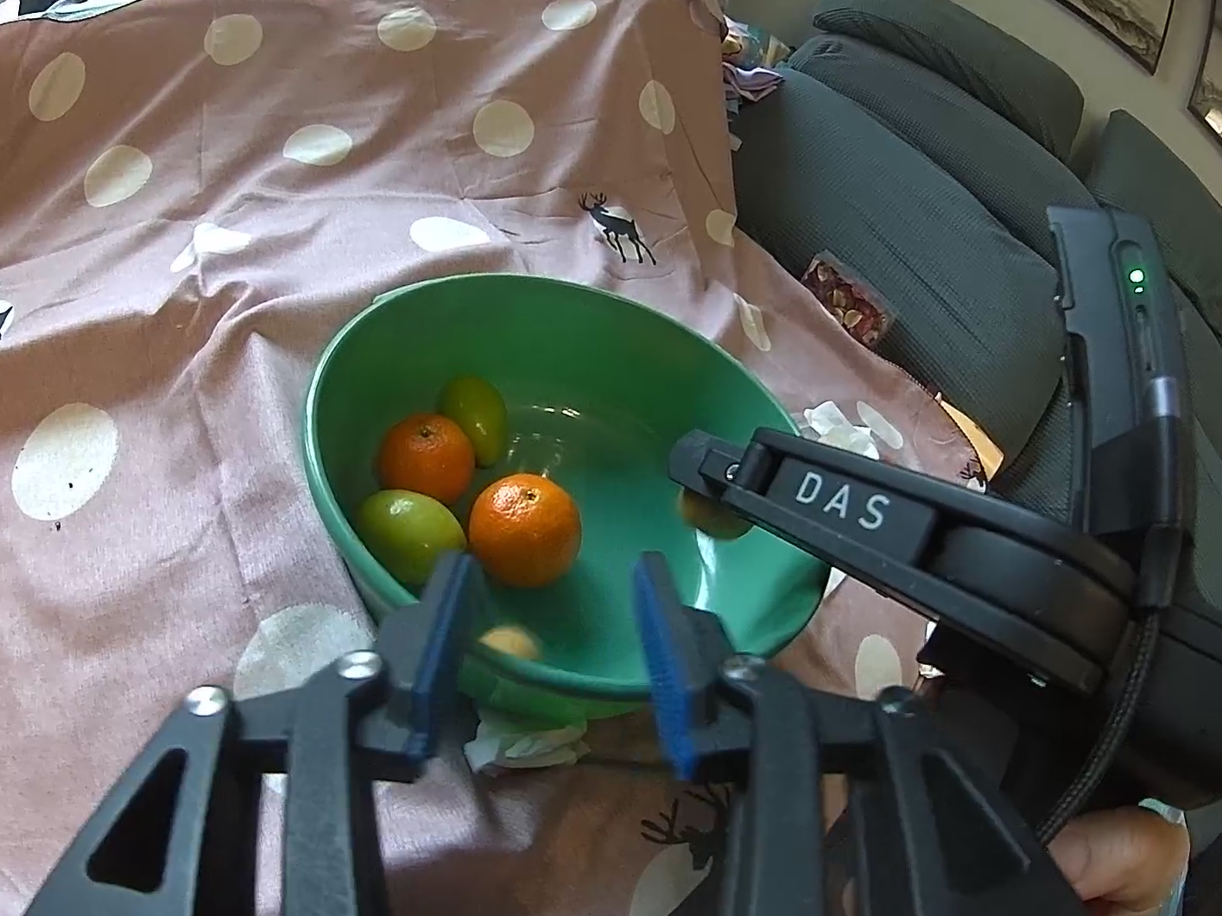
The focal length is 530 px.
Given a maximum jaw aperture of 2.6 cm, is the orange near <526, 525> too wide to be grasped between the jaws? Yes.
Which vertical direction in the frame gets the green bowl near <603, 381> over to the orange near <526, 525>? down
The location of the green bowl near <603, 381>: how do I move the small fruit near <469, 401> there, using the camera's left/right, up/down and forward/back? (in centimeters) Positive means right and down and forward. 6.5, -1.2, 3.1
